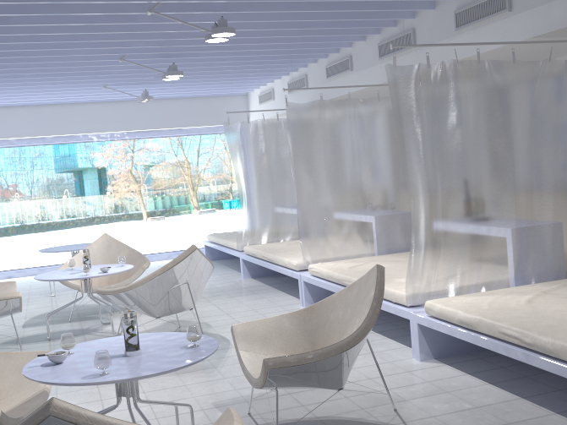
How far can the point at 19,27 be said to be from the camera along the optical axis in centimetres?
578

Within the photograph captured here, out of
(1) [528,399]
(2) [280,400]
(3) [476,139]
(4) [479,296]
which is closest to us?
(1) [528,399]

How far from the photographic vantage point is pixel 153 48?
23.4 feet

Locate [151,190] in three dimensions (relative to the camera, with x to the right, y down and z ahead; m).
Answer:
(-2.29, -0.38, 13.13)

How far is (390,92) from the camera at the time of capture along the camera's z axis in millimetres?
4621

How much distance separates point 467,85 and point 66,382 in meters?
3.11

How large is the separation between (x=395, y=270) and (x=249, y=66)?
3.93m

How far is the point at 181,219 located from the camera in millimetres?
13300

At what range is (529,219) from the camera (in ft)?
16.4

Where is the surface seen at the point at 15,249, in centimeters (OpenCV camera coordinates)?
(-442, 61, 1249)

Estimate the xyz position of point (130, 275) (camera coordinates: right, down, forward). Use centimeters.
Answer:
(-152, 63, 750)

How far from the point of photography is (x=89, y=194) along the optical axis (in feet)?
42.1

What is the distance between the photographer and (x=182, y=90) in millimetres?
10728

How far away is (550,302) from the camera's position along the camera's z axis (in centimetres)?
415

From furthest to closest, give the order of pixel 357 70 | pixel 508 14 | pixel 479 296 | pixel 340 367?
pixel 357 70 → pixel 508 14 → pixel 479 296 → pixel 340 367

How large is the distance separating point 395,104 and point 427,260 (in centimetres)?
100

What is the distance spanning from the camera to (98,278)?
24.7 ft

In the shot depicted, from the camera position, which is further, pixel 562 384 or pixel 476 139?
pixel 476 139

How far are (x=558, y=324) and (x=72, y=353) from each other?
2.32 meters

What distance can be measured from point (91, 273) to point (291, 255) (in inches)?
80.4

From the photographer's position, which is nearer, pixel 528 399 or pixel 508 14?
pixel 528 399

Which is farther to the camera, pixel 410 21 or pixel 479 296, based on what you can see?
pixel 410 21

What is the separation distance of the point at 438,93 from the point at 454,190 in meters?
0.62
